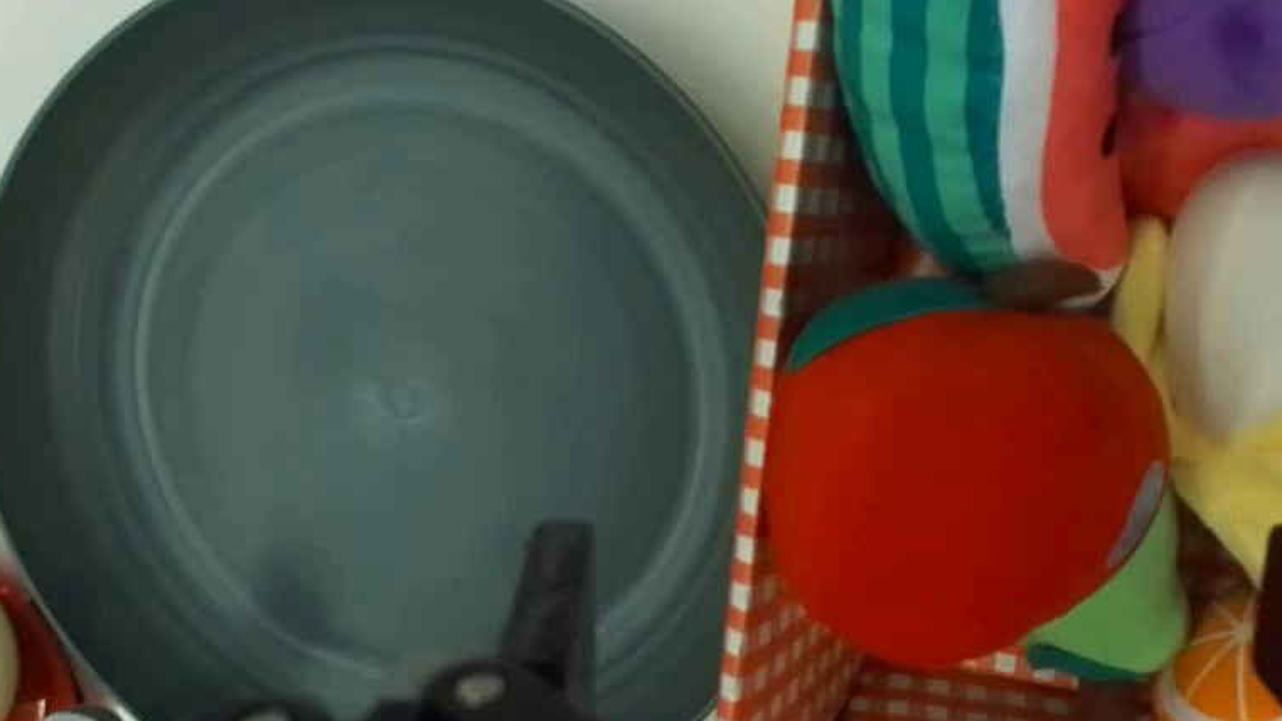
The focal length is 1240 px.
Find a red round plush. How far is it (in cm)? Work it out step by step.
Position in the image: (964, 487)
Endpoints: (779, 574), (1143, 369)
Apparent size = sqrt((1143 - 779)^2 + (574 - 369)^2) = 418 px
Physical size ≈ 8.1 cm
Distance from the camera = focal length * physical size / apparent size = 1240 * 8.1 / 418 = 24.0 cm
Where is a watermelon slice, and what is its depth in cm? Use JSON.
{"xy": [972, 34], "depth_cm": 21.6}
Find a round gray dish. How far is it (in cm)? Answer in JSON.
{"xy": [408, 352], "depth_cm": 37.1}
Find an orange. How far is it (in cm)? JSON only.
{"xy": [1233, 713], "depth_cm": 29.5}
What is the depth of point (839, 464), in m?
0.233
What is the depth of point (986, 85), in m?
0.219
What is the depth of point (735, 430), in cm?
34.8
